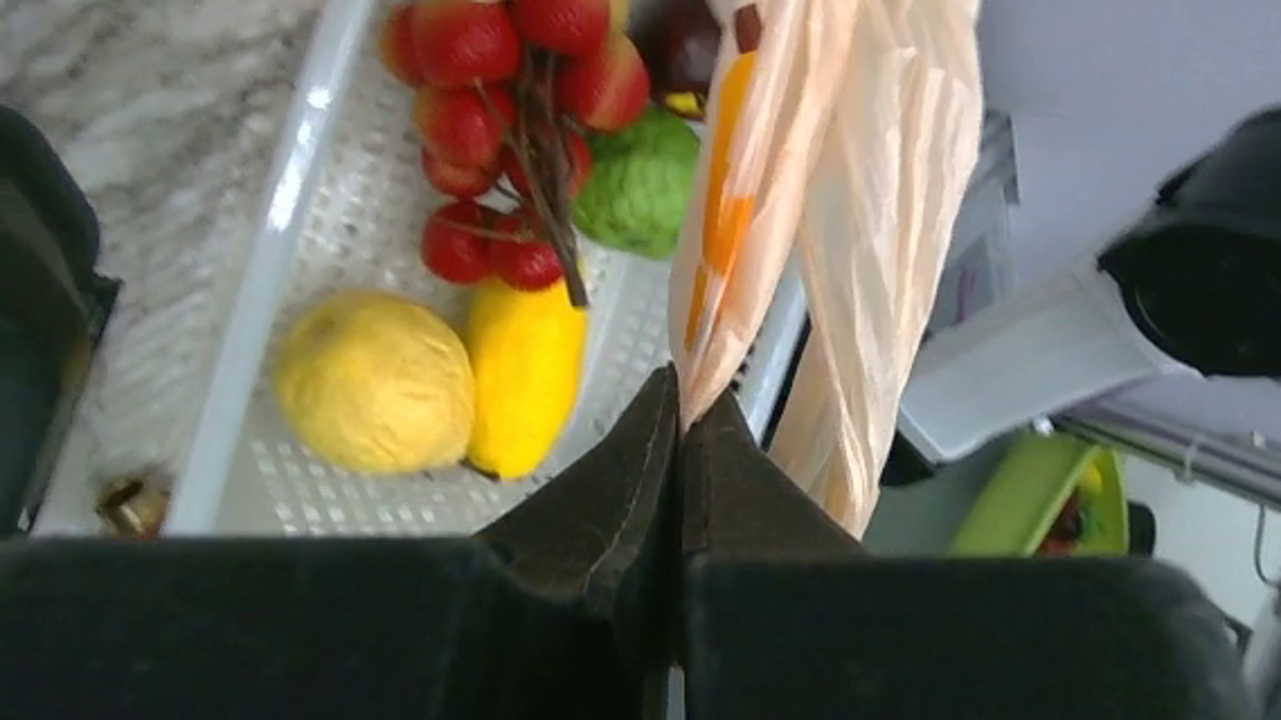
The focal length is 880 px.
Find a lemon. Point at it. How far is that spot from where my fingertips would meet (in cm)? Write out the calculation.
Where the fingertips would meet: pixel (688, 392), depth ≈ 14.9 cm
Lemon: pixel (372, 372), depth ≈ 33.8 cm
Forward = object depth − fingertip depth = 33.8 − 14.9 = 18.9 cm
Right of the fingertips ≈ -13.0 cm
Down from the fingertips ≈ 1.6 cm
Total distance = √(forward² + right² + down²) = √(18.9² + (-13.0)² + 1.6²) = 23.0 cm
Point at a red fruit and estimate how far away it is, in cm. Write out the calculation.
Pixel: (467, 43)
Edge pixels: (413, 43), (518, 43)
Span in the image = 518 − 413 = 105 px
Physical span ≈ 3.8 cm
Depth = focal length × physical span / span in the image = 880 × 3.8 / 105 = 31.8 cm
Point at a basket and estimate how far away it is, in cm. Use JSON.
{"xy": [347, 196], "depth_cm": 37.9}
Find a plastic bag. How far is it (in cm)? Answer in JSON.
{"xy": [852, 145], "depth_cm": 14.2}
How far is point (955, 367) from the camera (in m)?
0.442
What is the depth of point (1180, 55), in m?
0.620
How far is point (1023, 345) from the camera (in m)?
0.400
